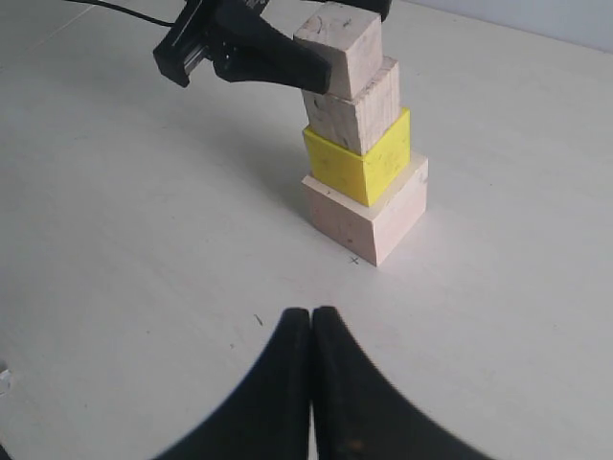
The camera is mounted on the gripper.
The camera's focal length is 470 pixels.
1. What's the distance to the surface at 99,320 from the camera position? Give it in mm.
It's roughly 473 mm from the lens.
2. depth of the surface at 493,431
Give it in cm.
The surface at 493,431 sits about 35.9 cm away.
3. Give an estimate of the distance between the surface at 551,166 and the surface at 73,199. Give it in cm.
~54.0 cm
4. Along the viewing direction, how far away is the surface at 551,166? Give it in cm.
Somewhere near 48.9 cm.
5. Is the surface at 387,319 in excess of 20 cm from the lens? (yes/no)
Yes
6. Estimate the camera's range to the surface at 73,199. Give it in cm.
The depth is 57.4 cm.
